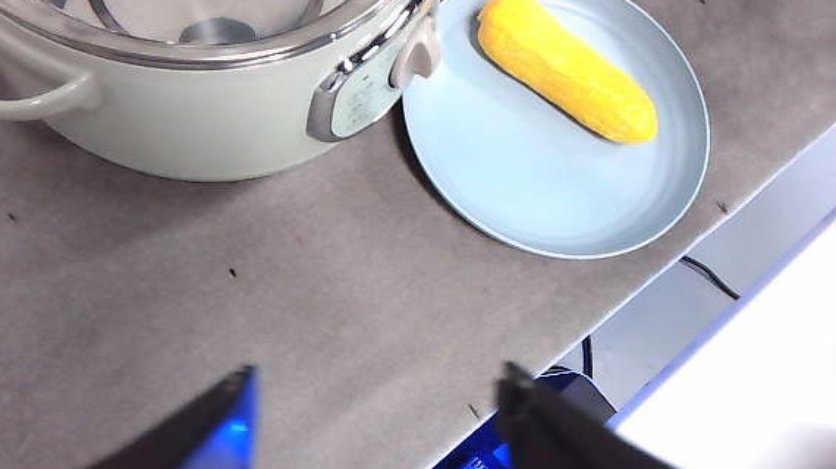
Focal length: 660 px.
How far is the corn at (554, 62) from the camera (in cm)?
41.4
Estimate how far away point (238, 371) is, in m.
0.364
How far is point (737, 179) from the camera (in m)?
0.439
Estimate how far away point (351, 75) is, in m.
0.312
